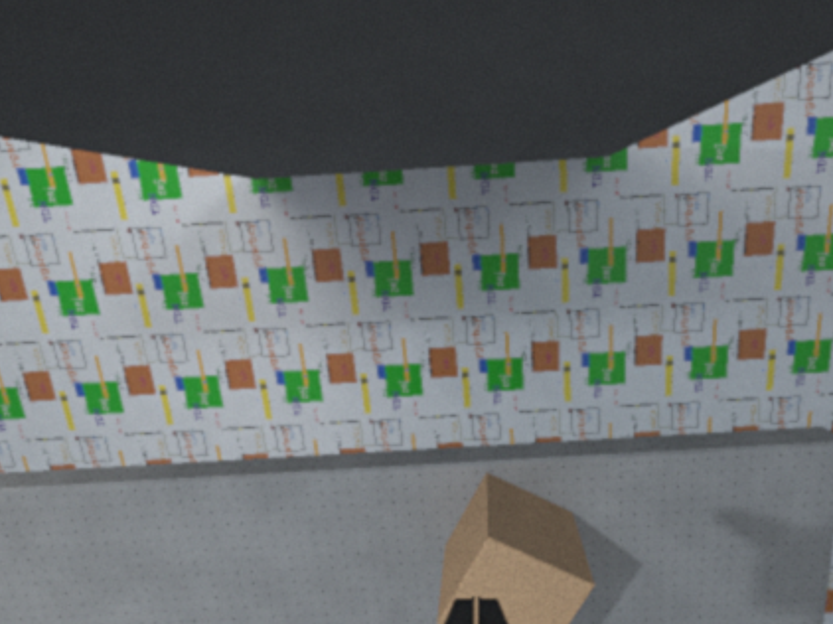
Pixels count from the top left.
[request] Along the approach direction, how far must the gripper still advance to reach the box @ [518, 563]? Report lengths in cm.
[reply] Roughly 15.9 cm
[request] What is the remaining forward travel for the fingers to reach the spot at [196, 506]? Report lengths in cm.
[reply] Roughly 23.9 cm
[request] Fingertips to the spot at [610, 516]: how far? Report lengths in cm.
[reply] Roughly 26.9 cm
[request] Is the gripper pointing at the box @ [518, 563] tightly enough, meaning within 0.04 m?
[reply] No
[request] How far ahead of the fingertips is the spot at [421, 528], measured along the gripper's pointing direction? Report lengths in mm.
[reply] Roughly 241 mm
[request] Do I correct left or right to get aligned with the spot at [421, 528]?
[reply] Left
